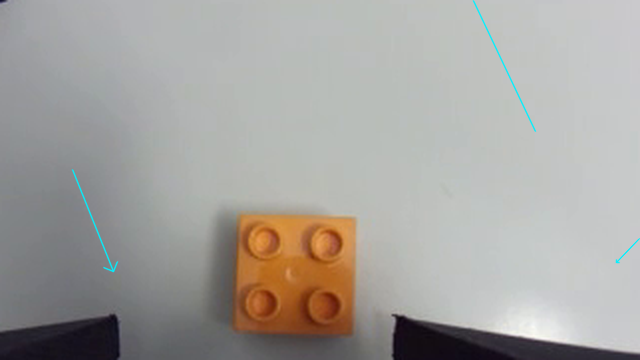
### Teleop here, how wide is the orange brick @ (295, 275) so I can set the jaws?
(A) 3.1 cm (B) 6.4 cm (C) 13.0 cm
(A) 3.1 cm

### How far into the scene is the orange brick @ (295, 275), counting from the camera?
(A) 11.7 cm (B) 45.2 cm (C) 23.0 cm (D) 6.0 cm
(A) 11.7 cm

